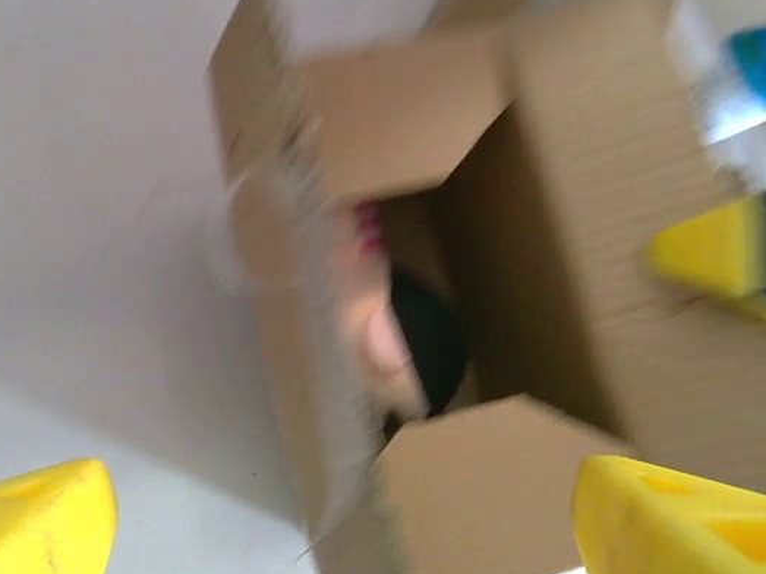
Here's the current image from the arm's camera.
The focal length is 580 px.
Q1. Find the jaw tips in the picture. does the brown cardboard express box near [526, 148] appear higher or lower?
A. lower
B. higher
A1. B

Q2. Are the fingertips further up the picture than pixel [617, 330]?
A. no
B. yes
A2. A

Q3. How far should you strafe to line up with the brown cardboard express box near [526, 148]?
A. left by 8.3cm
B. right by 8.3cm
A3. B

